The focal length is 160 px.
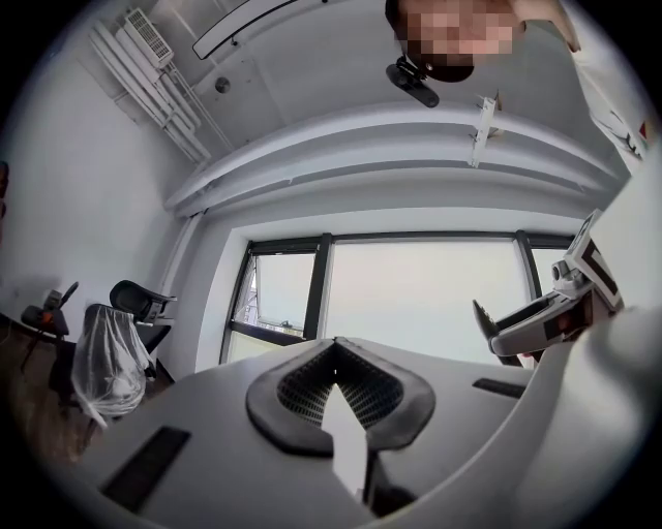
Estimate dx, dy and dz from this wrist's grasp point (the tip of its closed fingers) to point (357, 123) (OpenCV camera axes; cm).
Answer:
(11.9, -76.6, 52.1)

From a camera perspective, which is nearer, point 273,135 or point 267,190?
point 273,135

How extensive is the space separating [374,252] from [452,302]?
669 mm

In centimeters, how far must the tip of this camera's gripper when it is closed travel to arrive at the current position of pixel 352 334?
101.7

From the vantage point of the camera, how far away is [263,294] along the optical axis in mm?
1568

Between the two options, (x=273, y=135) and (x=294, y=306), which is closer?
(x=273, y=135)

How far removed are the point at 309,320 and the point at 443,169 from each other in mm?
1369

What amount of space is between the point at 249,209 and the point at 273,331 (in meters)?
1.17

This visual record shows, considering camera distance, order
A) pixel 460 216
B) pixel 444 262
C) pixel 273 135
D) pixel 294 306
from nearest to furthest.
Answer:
pixel 273 135 < pixel 460 216 < pixel 444 262 < pixel 294 306

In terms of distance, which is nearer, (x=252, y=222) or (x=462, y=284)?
(x=462, y=284)

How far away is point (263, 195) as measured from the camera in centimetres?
127.0

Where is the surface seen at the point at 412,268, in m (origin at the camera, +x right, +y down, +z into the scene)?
(0.583, 0.034, 1.070)

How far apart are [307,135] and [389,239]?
2.955 ft

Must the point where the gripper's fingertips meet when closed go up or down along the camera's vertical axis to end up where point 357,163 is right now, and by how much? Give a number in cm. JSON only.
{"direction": "up", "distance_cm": 66.2}

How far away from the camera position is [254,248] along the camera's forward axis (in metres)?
1.56

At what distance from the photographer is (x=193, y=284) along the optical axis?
128.7 cm

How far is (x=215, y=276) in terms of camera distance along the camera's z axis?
3.981 feet

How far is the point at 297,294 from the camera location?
4.695 feet

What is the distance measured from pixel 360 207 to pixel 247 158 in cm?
83.2

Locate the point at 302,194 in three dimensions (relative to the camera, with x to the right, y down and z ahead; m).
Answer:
(-0.247, -0.573, 1.223)

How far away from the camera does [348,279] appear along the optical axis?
3.895 ft

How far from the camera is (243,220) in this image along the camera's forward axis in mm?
1365

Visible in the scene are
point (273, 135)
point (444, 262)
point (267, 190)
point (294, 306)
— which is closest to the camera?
point (273, 135)

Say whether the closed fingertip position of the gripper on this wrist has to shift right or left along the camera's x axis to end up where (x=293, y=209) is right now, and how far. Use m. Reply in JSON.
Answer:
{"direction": "left", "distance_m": 0.319}

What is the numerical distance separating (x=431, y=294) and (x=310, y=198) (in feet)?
3.73

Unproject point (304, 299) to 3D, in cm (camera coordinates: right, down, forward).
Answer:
(-25.4, 32.7, 139.9)

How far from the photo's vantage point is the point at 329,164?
88.4cm
